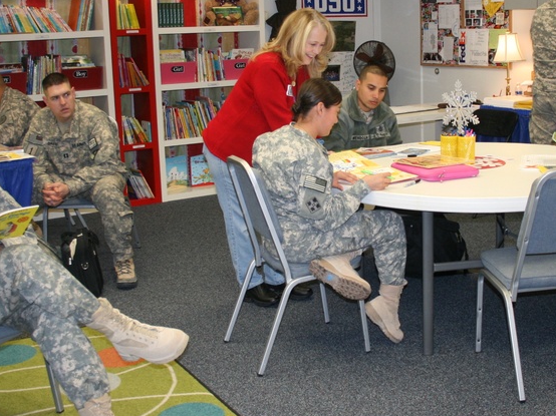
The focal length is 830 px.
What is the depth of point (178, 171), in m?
6.891
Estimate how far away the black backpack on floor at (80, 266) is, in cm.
425.0
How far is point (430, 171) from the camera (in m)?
3.426
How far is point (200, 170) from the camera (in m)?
6.930
